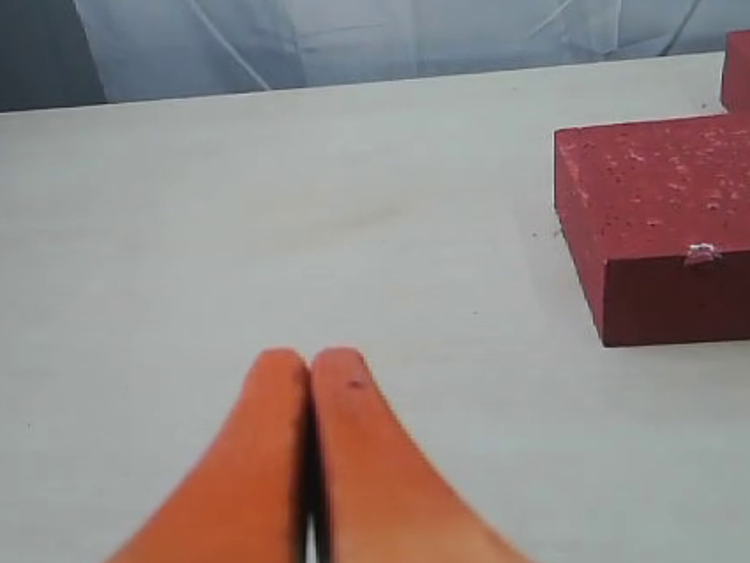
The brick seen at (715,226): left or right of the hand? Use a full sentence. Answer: In the photo, the brick seen at (715,226) is found to the right of the gripper.
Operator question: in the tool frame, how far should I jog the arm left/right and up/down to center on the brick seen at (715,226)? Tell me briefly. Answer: Go 178 mm right and 77 mm down.
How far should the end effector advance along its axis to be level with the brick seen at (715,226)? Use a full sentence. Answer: Projected onto the approach axis, the distance from the fingertips to the brick seen at (715,226) comes to 246 mm.
